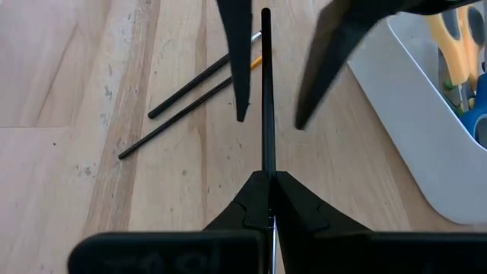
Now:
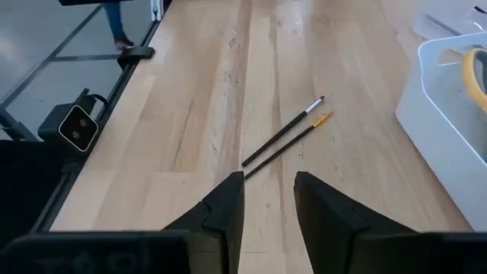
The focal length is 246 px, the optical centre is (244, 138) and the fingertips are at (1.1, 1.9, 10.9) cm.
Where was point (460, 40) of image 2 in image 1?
out of view
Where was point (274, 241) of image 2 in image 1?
[191, 222]
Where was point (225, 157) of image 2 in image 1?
[124, 104]
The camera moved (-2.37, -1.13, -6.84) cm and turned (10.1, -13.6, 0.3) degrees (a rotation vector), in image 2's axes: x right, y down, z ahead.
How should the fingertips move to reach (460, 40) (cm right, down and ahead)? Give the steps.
Same point in image 1: out of view, so can't triangulate
Depth ≈ 24.1 cm
Right of the camera ≈ 21.4 cm
Down from the camera ≈ -9.6 cm
From the fingertips = (right, down, depth) − fingertips = (21.4, -9.6, 24.1) − (1.1, 1.9, 10.9) = (20.3, -11.5, 13.2) cm
Between the fingers? no
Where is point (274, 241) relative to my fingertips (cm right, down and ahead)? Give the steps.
Same point in image 1: (191, 222)
Lens distortion: small
Corrected for the turn = (191, 222) rotated by (-10.1, 13.6, -0.3) degrees = (249, 272)
Parallax in y = 272 − 241 = 31 px
Pixels from centre = 272 − 138 = 134 px
Depth = (focal length × move down − pixels from centre × move ahead) ÷ parallax = (246 × (-1.13) − 134 × (-6.84)) ÷ 31 = (-277.98 − (-916.56)) ÷ 31 = 638.58 ÷ 31 = 20.6 cm
Right of the camera = (x − centre x) × depth ÷ focal length = (274 − 244) × 20.6 ÷ 246 = 2.5 cm
Down from the camera = (y − centre y) × depth ÷ focal length = (241 − 138) × 20.6 ÷ 246 = 8.6 cm
From the fingertips = (right, down, depth) − fingertips = (2.5, 8.6, 20.6) − (1.1, 1.9, 10.9) = (1.4, 6.7, 9.7) cm
Between the fingers? no
